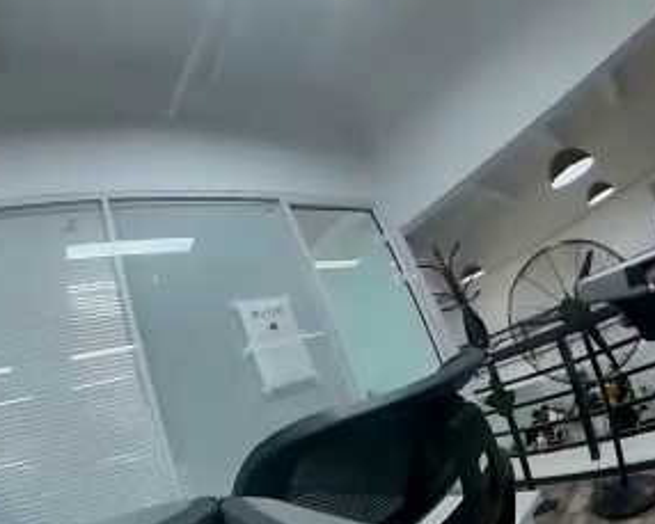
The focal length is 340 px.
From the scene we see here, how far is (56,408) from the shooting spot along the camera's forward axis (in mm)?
901

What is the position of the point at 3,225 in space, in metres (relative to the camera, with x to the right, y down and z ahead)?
(-1.370, -0.229, 1.085)

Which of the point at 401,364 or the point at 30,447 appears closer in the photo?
the point at 30,447

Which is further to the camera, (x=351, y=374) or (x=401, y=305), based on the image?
(x=401, y=305)

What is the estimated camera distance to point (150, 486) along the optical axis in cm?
97.6

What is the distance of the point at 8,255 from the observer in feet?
3.421

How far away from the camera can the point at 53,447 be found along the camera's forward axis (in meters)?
0.827

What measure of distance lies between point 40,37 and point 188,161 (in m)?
1.284

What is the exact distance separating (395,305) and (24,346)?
229.6 cm

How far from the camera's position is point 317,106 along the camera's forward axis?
311.7cm

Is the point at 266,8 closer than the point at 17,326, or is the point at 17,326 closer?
the point at 17,326

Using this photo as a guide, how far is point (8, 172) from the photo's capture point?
121.0 centimetres

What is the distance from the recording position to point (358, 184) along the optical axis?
2.957 m

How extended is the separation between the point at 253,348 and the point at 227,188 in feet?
3.275

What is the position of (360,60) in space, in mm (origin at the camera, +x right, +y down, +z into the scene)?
(347, -1712, 2910)

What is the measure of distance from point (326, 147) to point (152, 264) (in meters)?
1.947

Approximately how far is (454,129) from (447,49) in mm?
643

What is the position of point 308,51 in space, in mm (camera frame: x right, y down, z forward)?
(-77, -1677, 2652)

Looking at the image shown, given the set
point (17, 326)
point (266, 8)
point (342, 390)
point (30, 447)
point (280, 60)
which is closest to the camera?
point (30, 447)

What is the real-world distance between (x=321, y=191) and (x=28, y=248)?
194.8cm

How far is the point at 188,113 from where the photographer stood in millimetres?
2184

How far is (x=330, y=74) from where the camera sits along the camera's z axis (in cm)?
292.2

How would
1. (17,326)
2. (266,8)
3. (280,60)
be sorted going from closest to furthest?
(17,326)
(266,8)
(280,60)
